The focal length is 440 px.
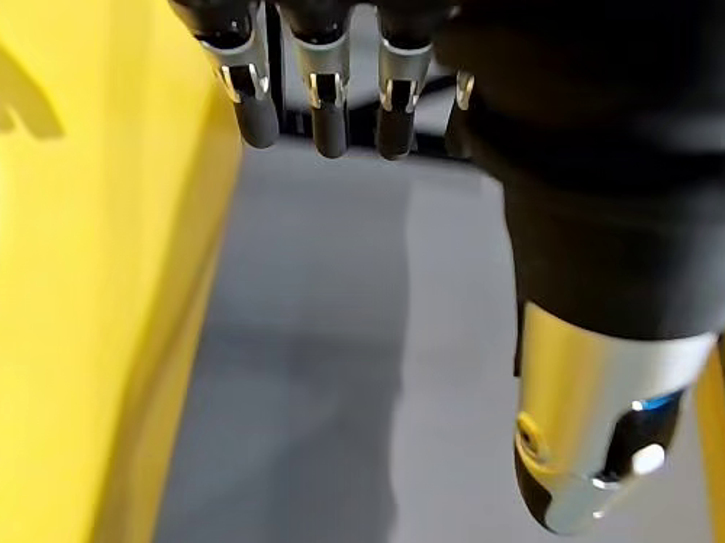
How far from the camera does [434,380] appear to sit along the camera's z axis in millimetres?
809

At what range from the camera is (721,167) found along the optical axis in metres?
0.05

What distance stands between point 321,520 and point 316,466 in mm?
78

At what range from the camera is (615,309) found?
0.07m

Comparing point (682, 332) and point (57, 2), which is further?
point (57, 2)

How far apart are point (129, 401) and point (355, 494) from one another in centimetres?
47.9

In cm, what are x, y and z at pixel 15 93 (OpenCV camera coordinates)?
(-15.9, -8.2, 20.8)

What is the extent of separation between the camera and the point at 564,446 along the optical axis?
8.6 cm

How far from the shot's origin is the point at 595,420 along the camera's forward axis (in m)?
0.08

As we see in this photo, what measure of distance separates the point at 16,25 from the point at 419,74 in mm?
191

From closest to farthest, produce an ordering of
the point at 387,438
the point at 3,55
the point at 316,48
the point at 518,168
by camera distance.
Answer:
1. the point at 518,168
2. the point at 316,48
3. the point at 3,55
4. the point at 387,438

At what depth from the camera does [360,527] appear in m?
0.71

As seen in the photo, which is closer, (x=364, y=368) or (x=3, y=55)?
(x=3, y=55)

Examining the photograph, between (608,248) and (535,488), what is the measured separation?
0.07 meters

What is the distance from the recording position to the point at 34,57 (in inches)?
8.47

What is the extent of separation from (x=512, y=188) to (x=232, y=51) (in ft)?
0.32

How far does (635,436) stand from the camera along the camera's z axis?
3.12 inches

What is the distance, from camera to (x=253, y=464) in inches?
27.81

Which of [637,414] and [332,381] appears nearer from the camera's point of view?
[637,414]

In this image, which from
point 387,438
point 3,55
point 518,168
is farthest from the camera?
point 387,438

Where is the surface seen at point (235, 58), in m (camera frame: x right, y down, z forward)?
(-0.037, -0.062, 0.129)

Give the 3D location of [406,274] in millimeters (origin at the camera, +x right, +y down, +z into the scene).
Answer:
(90, 5, 866)
